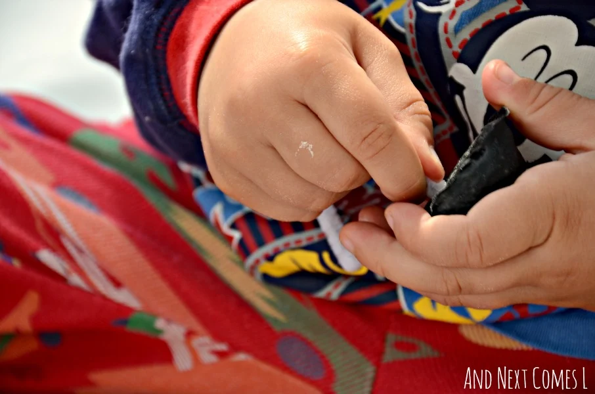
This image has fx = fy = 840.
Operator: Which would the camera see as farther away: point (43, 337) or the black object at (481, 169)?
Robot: Point (43, 337)
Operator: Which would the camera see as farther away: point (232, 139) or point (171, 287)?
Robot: Point (171, 287)
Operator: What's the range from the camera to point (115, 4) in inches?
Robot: 11.1 inches
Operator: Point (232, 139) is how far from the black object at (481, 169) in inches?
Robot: 2.6 inches
